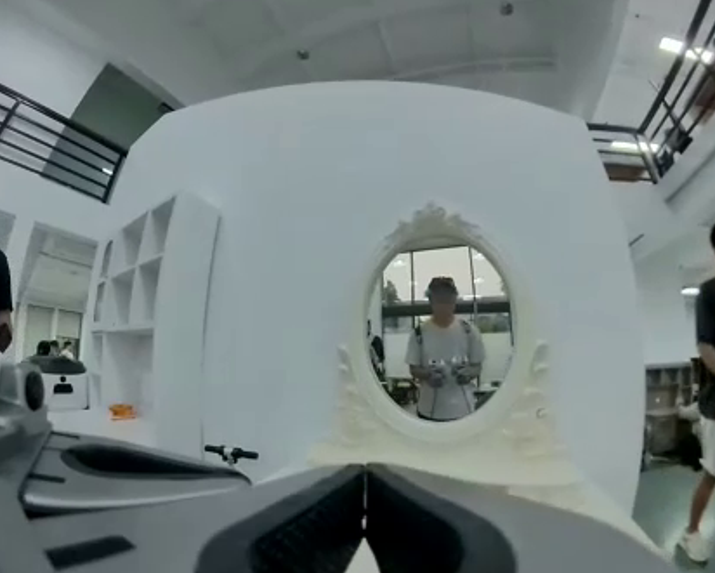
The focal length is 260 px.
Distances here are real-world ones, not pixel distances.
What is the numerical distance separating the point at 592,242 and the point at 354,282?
0.778 m

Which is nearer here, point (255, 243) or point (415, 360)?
point (415, 360)

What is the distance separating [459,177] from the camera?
857 millimetres

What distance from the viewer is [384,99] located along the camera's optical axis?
3.700ft

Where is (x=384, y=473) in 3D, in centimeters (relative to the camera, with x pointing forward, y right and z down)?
(8.6, 1.0, 7.2)

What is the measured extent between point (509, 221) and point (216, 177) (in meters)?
1.592

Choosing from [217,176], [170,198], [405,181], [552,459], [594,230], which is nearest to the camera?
[552,459]

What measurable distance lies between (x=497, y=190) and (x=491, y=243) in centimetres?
20.9

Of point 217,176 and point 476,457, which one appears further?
point 217,176

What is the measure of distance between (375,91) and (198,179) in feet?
3.988

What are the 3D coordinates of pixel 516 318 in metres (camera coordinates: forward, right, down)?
(0.665, 0.447, 0.080)

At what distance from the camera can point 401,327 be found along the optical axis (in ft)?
2.680

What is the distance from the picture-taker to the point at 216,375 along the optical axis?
106.8cm

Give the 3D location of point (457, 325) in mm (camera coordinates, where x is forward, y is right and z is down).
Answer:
(753, 301, 113)

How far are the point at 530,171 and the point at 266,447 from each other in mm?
1380

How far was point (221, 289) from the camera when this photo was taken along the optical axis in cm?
120.2

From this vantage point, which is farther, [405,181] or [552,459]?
[405,181]

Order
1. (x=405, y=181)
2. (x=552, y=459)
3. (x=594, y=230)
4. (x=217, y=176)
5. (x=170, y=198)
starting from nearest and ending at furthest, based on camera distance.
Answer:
1. (x=552, y=459)
2. (x=594, y=230)
3. (x=405, y=181)
4. (x=170, y=198)
5. (x=217, y=176)

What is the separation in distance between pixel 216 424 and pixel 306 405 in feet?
1.643

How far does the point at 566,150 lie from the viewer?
29.82 inches

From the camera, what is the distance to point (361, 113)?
3.758 feet

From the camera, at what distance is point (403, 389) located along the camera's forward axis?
752 millimetres

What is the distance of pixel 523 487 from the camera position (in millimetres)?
425
